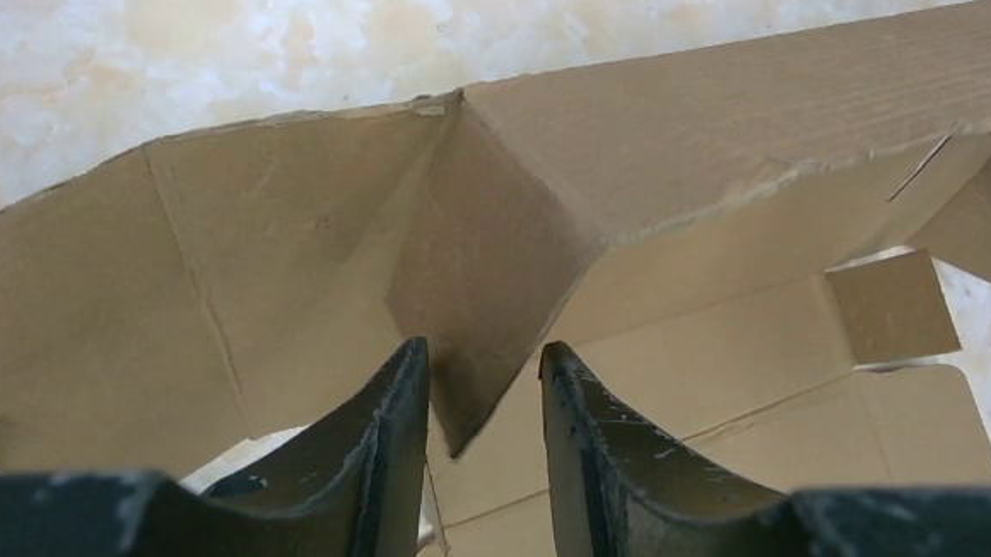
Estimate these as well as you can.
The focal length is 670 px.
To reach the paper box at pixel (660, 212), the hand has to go right.
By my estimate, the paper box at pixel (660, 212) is 12.6 cm from the camera.
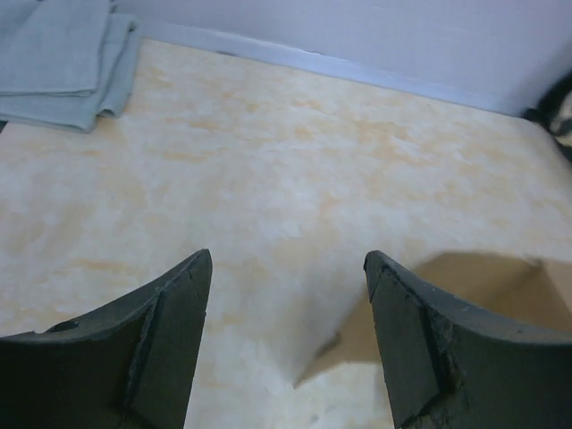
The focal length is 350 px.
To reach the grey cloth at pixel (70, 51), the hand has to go left.
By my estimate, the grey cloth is 40.2 cm from the camera.
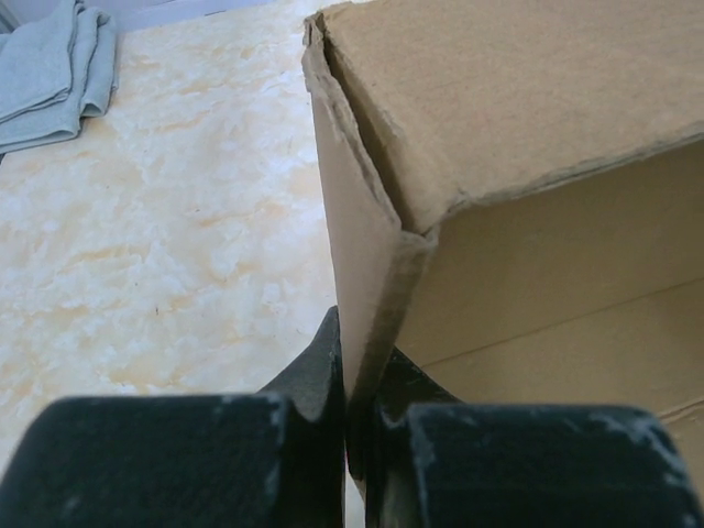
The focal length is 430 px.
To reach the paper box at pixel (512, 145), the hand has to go right.
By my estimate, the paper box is 6.0 cm from the camera.
